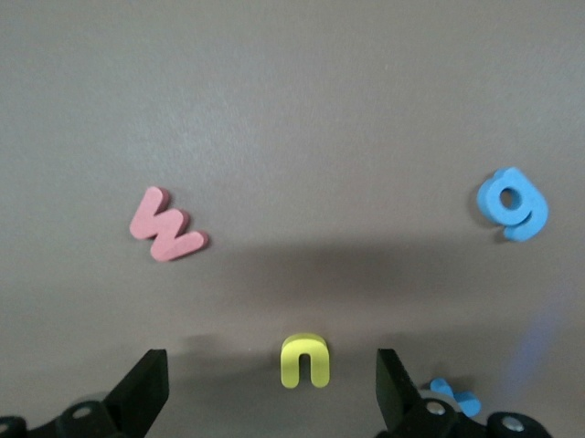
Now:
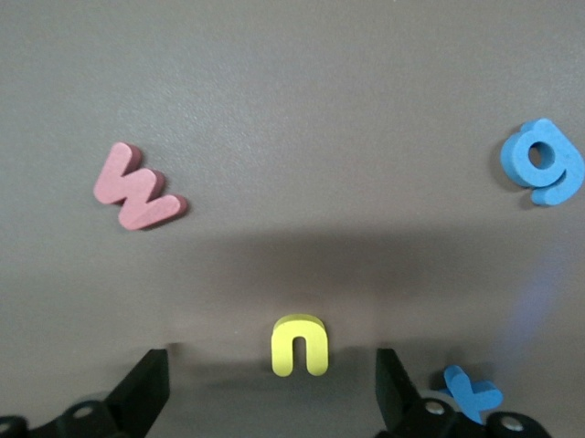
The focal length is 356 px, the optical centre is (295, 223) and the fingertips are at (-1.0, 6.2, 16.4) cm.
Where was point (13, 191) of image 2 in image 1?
[58, 227]
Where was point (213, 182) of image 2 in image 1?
[231, 220]
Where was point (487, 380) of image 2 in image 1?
[468, 391]
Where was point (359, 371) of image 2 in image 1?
[357, 382]
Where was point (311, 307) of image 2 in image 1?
[314, 327]
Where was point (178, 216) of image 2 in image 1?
[201, 249]
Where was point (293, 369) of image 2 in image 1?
[299, 382]
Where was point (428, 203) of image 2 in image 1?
[416, 237]
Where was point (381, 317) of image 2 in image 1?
[376, 333]
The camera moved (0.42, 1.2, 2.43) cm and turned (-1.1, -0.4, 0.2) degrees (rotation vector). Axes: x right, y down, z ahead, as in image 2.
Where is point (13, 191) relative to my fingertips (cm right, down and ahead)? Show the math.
Same point in image 1: (58, 227)
Lens distortion: small
Corrected for the turn = (58, 227) rotated by (1.1, 0.4, -0.2) degrees = (62, 221)
Disparity in x = 62 - 13 = 49 px
Pixels from centre = 62 - 295 = -233 px
Depth = (focal length * move right - pixels from centre * move ahead) / disparity = (356 * 0.42 - (-233) * 2.43) / 49 = (149.52 - (-566.19)) / 49 = 715.71 / 49 = 14.6 cm
Right of the camera = (x - centre x) * depth / focal length = (13 - 295) * 14.6 / 356 = -11.6 cm
Down from the camera = (y - centre y) * depth / focal length = (191 - 223) * 14.6 / 356 = -1.3 cm
From the fingertips = (right, down, depth) - fingertips = (-11.6, -1.3, 14.6) - (-1.0, 6.2, 16.4) = (-10.6, -7.5, -1.8) cm
Between the fingers? no
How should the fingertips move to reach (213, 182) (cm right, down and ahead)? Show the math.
Same point in image 1: (231, 220)
Lens distortion: small
Corrected for the turn = (231, 220) rotated by (1.1, 0.4, -0.2) degrees = (234, 213)
Disparity in y = 213 - 182 = 31 px
Pixels from centre = 213 - 223 = -10 px
Depth = (focal length * move down - pixels from centre * move ahead) / disparity = (356 * 1.2 - (-10) * 2.43) / 31 = (427.2 - (-24.3)) / 31 = 451.5 / 31 = 14.6 cm
Right of the camera = (x - centre x) * depth / focal length = (213 - 295) * 14.6 / 356 = -3.4 cm
Down from the camera = (y - centre y) * depth / focal length = (182 - 223) * 14.6 / 356 = -1.7 cm
From the fingertips = (right, down, depth) - fingertips = (-3.4, -1.7, 14.6) - (-1.0, 6.2, 16.4) = (-2.4, -7.9, -1.8) cm
Between the fingers? no
